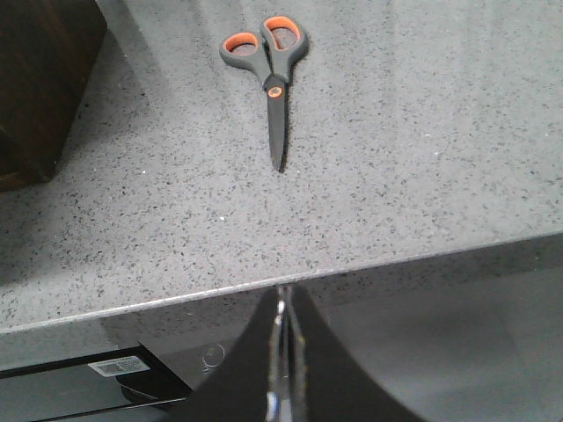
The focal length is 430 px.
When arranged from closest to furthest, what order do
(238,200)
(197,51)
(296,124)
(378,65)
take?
(238,200) → (296,124) → (378,65) → (197,51)

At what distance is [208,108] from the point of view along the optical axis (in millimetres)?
358

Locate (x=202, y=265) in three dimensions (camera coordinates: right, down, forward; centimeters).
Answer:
(-4.9, 3.7, 25.5)

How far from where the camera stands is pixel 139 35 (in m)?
0.47

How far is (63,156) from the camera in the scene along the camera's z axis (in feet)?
1.15

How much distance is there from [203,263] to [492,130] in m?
0.20

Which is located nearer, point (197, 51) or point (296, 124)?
point (296, 124)

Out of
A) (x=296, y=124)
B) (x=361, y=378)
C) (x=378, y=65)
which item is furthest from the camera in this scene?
(x=378, y=65)

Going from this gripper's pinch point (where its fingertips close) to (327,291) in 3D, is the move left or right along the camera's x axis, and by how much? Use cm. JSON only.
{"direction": "right", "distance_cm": 2.4}

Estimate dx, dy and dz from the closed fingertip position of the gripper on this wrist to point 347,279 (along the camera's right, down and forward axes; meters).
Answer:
(0.034, 0.011, 0.122)

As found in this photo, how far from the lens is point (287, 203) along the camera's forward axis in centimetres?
27.3

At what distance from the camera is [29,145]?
316 millimetres

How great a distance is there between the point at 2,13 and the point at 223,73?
16.9cm

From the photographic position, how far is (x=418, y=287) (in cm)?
25.2

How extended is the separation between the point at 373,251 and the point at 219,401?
0.18 meters

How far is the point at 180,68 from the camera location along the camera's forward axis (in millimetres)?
409

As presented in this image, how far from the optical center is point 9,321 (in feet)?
0.84

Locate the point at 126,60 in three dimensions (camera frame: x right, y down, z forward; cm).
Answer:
(-16.0, -14.3, 43.9)

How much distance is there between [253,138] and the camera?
1.055 ft

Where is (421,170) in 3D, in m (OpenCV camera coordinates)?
(0.085, -0.020, 0.269)

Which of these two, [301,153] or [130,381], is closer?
[301,153]

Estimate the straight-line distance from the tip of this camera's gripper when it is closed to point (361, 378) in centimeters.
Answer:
4.7

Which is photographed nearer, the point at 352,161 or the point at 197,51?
the point at 352,161

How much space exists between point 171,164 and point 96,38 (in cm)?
23.3

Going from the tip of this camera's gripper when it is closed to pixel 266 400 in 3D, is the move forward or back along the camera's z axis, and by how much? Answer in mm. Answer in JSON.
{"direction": "back", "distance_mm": 51}

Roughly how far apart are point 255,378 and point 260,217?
19.8 cm

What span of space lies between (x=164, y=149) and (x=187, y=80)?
3.57 inches
